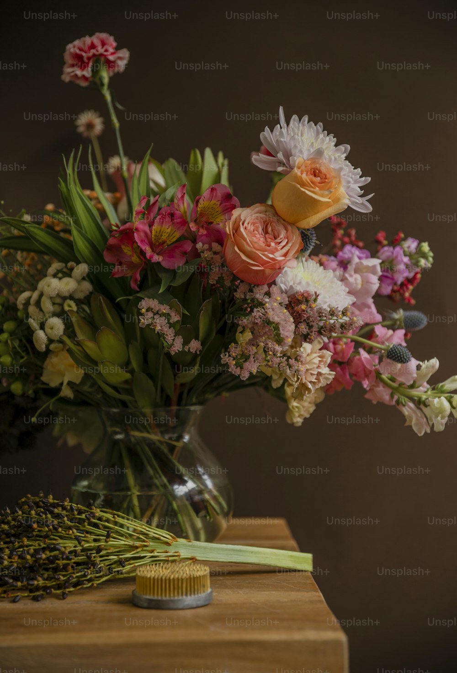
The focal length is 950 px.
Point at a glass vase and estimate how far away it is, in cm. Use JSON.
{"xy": [158, 473], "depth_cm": 96.0}
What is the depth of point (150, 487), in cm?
95.3
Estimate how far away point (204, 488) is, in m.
0.98
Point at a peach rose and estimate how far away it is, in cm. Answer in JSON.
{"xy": [260, 244], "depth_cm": 85.2}
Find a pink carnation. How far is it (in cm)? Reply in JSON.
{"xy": [88, 55], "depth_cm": 96.7}
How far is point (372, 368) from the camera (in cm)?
95.7
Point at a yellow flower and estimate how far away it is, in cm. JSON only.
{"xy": [309, 194], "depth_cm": 85.2}
